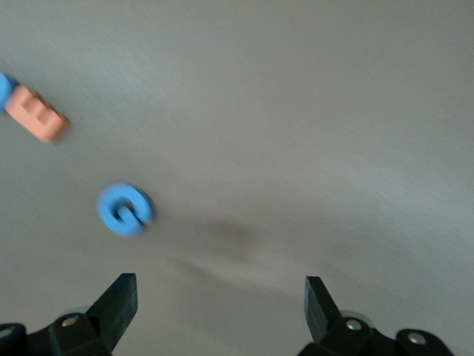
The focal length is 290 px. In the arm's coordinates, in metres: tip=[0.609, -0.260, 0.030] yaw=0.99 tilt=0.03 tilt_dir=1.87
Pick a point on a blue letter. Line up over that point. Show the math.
Blue letter: pixel (127, 210)
Where the gripper would land: (223, 267)
Gap right in the image ≈ -0.064 m
Gap up in the image ≈ 0.043 m
Image right, in the arm's axes = (cos(yaw), sin(yaw)) = (cos(0.99), sin(0.99)) = (0.549, 0.836)
Image up, in the arm's axes = (-sin(yaw), cos(yaw)) = (-0.836, 0.549)
Move = gap right × image right + gap up × image up = -0.064 × (0.549, 0.836) + 0.043 × (-0.836, 0.549) = (-0.071, -0.030) m
New position = tip + move = (0.609, -0.260) + (-0.071, -0.030) = (0.538, -0.290) m
Distance to move = √((-0.071)² + (-0.030)²) = 0.077 m
Lined up to begin with (within 0.02 m)? 0.077 ≥ 0.02, so no
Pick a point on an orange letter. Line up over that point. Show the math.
Orange letter: pixel (37, 113)
Where the gripper would land: (223, 267)
Gap right in the image ≈ -0.116 m
Gap up in the image ≈ 0.107 m
Image right, in the arm's axes = (cos(yaw), sin(yaw)) = (cos(0.99), sin(0.99)) = (0.549, 0.836)
Image up, in the arm's axes = (-sin(yaw), cos(yaw)) = (-0.836, 0.549)
Move = gap right × image right + gap up × image up = -0.116 × (0.549, 0.836) + 0.107 × (-0.836, 0.549) = (-0.153, -0.038) m
New position = tip + move = (0.609, -0.260) + (-0.153, -0.038) = (0.456, -0.298) m
Distance to move = √((-0.153)² + (-0.038)²) = 0.158 m
Lined up to begin with (within 0.02 m)? 0.158 ≥ 0.02, so no
